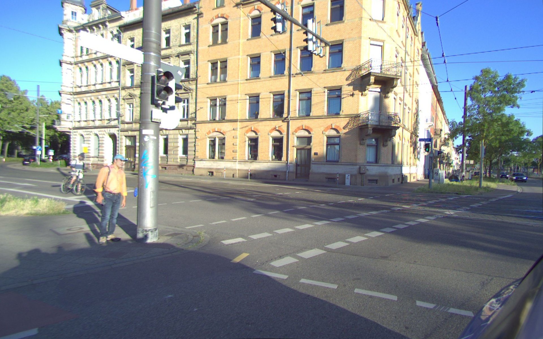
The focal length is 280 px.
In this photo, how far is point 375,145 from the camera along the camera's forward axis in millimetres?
21559

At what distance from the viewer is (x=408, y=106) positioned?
27.5 m

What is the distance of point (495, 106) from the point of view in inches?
966

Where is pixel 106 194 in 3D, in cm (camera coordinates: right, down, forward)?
(-308, 52, 536)

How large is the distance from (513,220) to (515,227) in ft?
4.87

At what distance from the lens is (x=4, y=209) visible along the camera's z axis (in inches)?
308

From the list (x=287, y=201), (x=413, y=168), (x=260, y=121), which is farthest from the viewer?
(x=413, y=168)

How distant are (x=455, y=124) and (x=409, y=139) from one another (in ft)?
15.7

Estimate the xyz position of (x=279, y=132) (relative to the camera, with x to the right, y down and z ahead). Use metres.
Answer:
(0.95, -2.70, 23.53)

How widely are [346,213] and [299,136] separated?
1433cm

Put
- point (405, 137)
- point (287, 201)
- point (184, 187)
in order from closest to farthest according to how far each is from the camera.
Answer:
1. point (287, 201)
2. point (184, 187)
3. point (405, 137)

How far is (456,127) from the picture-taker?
28.6m

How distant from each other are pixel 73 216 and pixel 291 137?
56.2ft

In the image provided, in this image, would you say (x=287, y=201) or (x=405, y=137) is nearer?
(x=287, y=201)

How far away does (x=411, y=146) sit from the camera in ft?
96.7

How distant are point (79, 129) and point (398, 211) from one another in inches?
1513

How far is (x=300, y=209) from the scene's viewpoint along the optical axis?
370 inches

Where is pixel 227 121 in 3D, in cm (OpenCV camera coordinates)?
(-362, -392, 2536)

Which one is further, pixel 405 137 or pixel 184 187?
pixel 405 137

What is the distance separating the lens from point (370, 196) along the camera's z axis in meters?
14.0

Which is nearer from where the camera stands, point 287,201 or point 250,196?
point 287,201

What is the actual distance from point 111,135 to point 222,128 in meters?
16.7

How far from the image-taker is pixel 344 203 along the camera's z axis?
36.7ft
